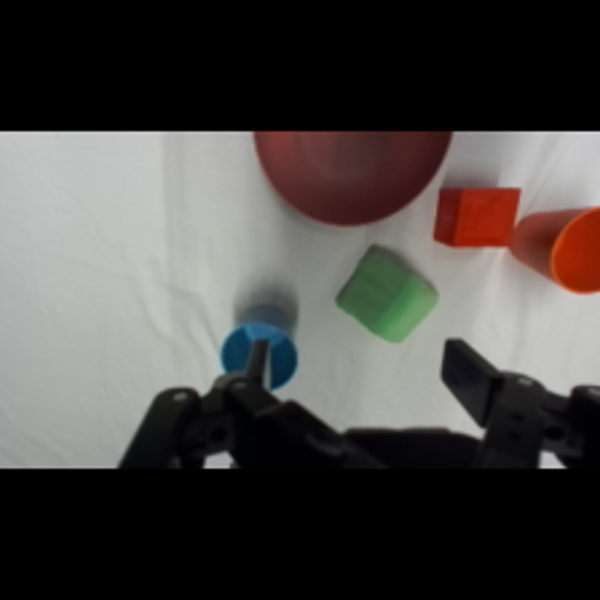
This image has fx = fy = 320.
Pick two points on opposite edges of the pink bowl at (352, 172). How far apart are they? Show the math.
Actual span ≈ 16.0 cm
Opposite edges: (269, 178), (432, 178)
Span in the image = 432 - 269 = 163 px
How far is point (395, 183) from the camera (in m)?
0.337
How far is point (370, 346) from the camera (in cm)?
42.6
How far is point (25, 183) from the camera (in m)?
0.364
